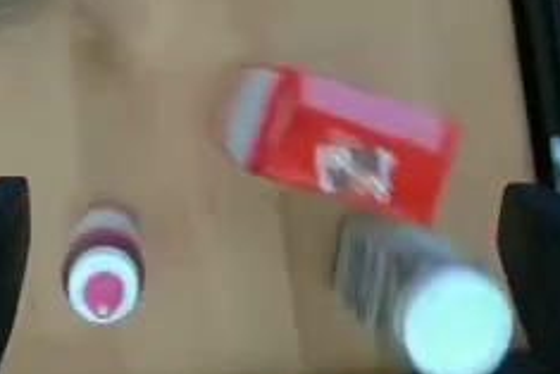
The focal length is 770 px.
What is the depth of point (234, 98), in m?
0.354
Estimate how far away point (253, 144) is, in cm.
28.1
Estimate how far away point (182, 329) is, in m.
0.398
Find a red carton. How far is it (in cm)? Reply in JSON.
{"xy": [318, 134], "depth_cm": 27.6}
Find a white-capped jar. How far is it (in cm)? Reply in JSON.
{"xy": [425, 298], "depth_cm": 29.8}
